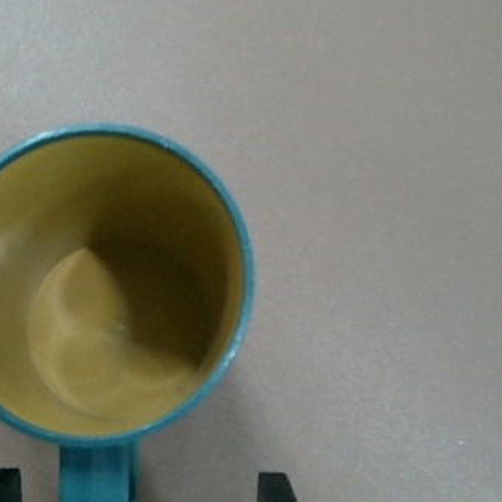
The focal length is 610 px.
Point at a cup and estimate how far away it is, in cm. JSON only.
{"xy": [93, 273], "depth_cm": 24.7}
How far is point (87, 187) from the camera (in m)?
0.20
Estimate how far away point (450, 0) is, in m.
0.28
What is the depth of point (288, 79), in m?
0.27
